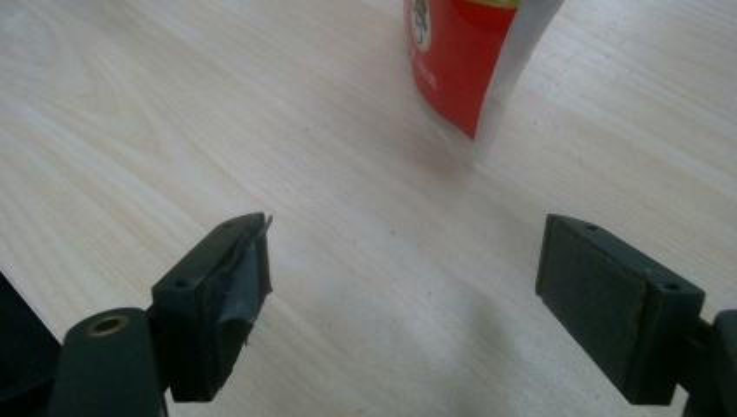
Q1. farther from camera: the spot at (524,21) or the spot at (106,303)?
(A) the spot at (106,303)
(B) the spot at (524,21)
A1. A

Q2. The spot at (376,254) closer than 0.093 m to the lens?
(A) Yes
(B) No
A2. B

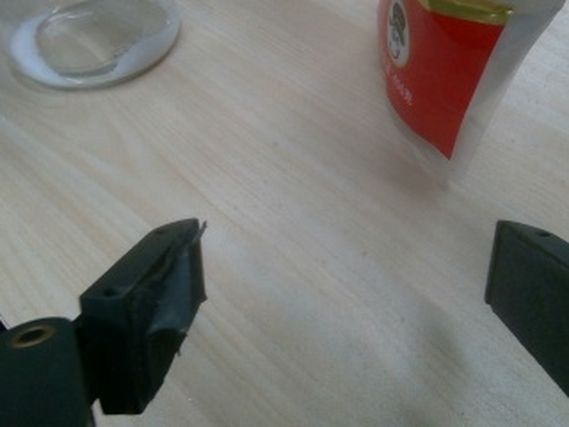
Q3. farther from camera: the spot at (344,70) or the spot at (296,241)?
(A) the spot at (344,70)
(B) the spot at (296,241)
A3. A

Q4. The spot at (15,27) closer than 0.1 m to the lens?
(A) No
(B) Yes
A4. A

